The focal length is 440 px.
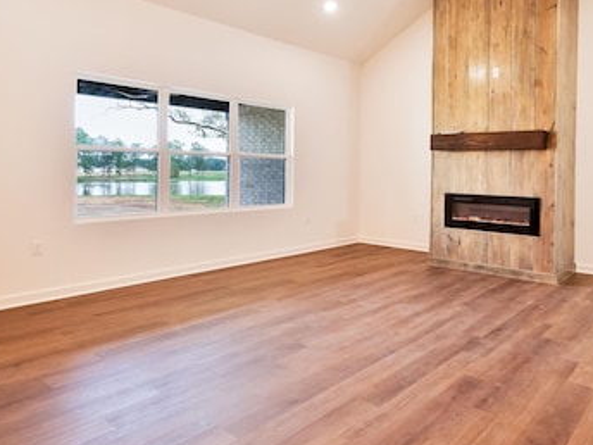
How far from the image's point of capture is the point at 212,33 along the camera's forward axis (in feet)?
16.9

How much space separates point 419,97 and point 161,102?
334 centimetres

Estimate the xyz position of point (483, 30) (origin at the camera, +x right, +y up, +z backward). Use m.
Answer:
(2.05, 2.12, -4.36)

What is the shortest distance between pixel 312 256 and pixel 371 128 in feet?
7.16

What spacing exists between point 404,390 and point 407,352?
1.57 feet

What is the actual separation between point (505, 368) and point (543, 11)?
352 centimetres

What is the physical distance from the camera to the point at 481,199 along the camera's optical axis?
463 cm

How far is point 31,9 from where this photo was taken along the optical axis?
4098 mm

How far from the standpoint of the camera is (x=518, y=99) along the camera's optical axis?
13.6ft

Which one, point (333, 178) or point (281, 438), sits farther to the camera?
point (333, 178)

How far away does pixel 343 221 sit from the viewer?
683 centimetres

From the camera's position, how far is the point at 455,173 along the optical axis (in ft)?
15.9

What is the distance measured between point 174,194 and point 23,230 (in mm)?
1358

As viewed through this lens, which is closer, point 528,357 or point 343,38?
point 528,357

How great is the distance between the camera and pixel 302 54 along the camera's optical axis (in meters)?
6.01

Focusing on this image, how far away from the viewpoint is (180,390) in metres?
2.64

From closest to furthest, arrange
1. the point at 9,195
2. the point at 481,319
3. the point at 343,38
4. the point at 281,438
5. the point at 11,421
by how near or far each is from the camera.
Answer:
the point at 281,438 < the point at 11,421 < the point at 481,319 < the point at 9,195 < the point at 343,38

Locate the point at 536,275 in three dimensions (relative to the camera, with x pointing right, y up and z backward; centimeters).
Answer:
(248, -55, -421)

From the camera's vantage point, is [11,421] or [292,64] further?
[292,64]

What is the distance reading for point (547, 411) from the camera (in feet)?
6.71

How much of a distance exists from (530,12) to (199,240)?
436cm

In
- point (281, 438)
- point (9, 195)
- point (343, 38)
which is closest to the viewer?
point (281, 438)

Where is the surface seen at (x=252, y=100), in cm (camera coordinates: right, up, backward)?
(-49, 153, -562)
